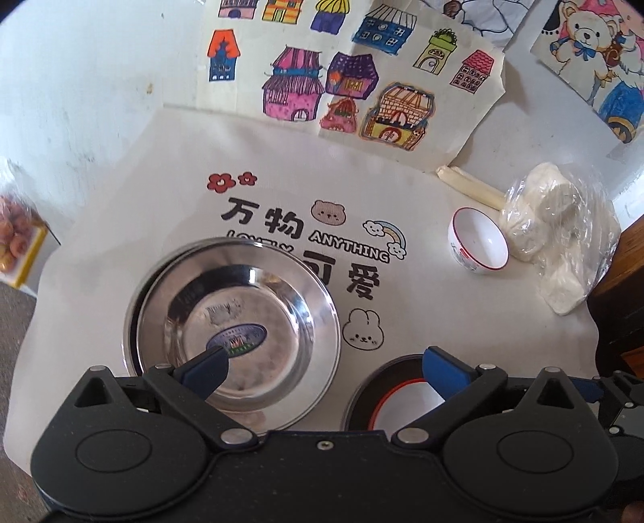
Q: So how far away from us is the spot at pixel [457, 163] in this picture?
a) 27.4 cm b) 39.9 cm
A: b
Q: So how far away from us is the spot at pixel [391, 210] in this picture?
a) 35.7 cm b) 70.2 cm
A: a
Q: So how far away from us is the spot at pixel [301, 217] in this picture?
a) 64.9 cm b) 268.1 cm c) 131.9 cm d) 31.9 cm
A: d
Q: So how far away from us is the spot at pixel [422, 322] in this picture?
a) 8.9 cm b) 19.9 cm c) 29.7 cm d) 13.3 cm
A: c
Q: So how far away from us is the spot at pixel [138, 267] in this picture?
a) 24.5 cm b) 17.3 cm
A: a
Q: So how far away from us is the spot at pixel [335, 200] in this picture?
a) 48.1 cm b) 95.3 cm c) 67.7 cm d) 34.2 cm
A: d
